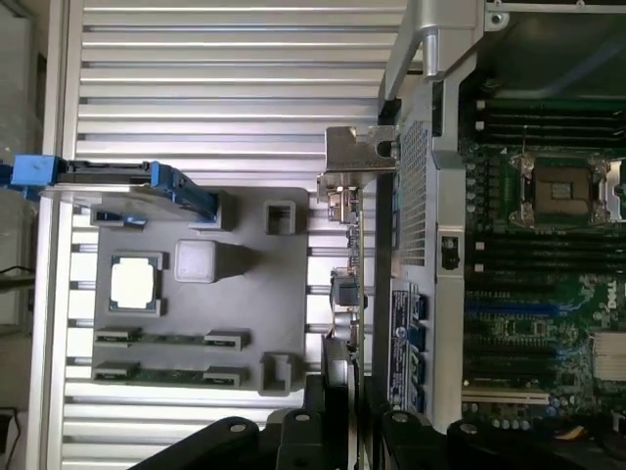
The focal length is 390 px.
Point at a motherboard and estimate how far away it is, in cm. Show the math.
Position in the image: (544, 333)
Edges: (543, 101), (543, 428)
Size in pixels = 428 - 101 = 327 px
Actual size ~ 31.3 cm
Distance = focal length * actual size / size in pixels = 390 * 31.3 / 327 = 37.3 cm
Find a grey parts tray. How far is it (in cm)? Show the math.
Position in the image: (227, 330)
Edges: (97, 283), (305, 292)
Size in pixels = sqrt((305 - 97)**2 + (292 - 283)**2) = 208 px
Actual size ~ 21.3 cm
Distance = focal length * actual size / size in pixels = 390 * 21.3 / 208 = 39.9 cm
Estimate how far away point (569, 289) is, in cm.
36.7
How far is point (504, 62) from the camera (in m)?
0.31
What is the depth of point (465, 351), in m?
0.37
